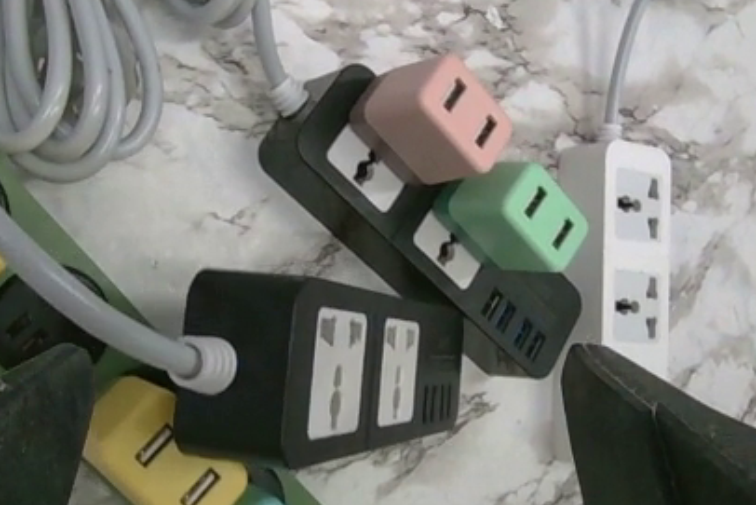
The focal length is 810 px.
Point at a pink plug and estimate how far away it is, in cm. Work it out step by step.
Pixel: (429, 125)
Endpoints: (387, 73), (480, 172)
Span in pixels = sqrt((480 - 387)^2 + (172 - 73)^2) = 136 px
Real span: about 4.9 cm
Distance from the camera = focal length * real span / span in pixels = 810 * 4.9 / 136 = 29.2 cm
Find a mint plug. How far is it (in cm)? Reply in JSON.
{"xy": [514, 218], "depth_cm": 28.7}
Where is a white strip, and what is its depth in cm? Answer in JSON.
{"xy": [619, 243], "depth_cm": 38.6}
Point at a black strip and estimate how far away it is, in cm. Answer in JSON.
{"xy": [505, 325], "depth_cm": 34.6}
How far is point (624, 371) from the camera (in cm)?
12.8
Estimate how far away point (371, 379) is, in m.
0.244
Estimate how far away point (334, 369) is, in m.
0.219
